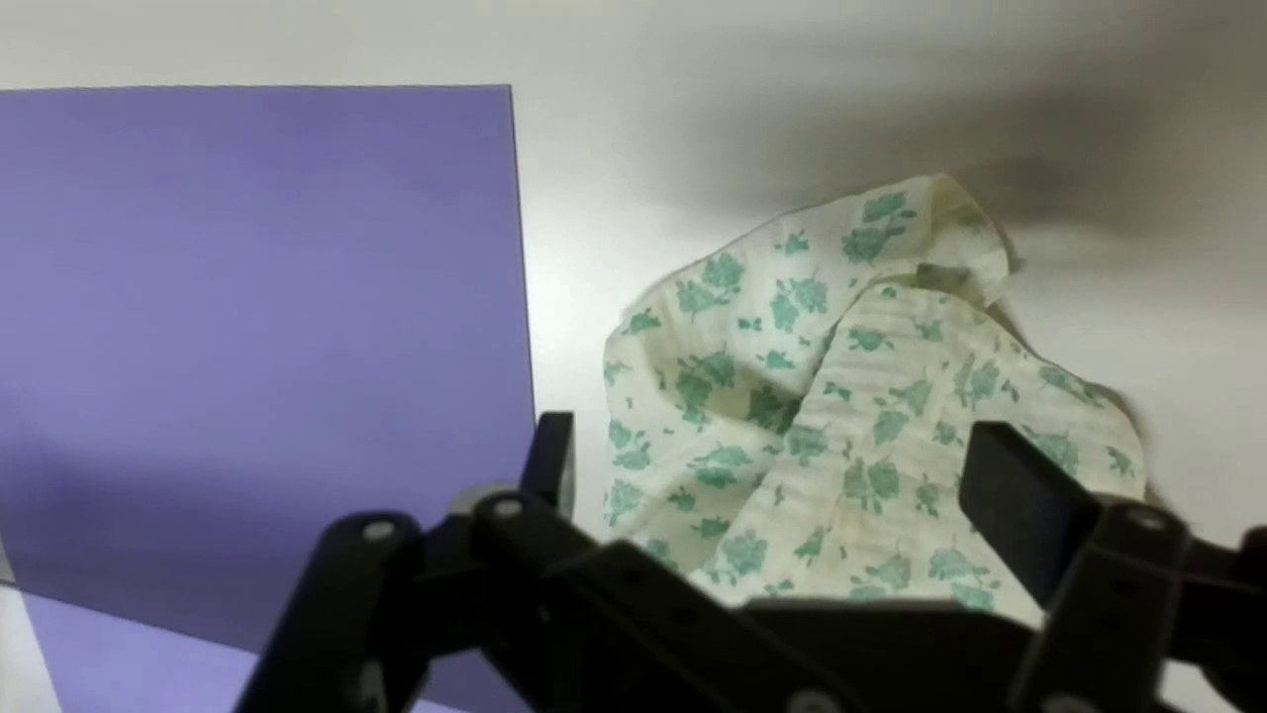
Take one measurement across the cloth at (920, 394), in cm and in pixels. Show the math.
Physical size ≈ 18.0 cm
Opposite edges: (605, 375), (1116, 407)
Size in the image = √((1116 - 605)² + (407 - 375)²) = 512 px
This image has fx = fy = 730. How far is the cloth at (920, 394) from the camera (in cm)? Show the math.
Distance from the camera = focal length × physical size / size in the image = 730 × 18.0 / 512 = 25.7 cm
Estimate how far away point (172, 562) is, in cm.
33.3
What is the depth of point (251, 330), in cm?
29.0
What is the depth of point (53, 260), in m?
0.29
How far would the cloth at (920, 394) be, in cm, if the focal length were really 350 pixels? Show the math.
Distance from the camera = focal length × physical size / size in the image = 350 × 18.0 / 512 = 12.3 cm
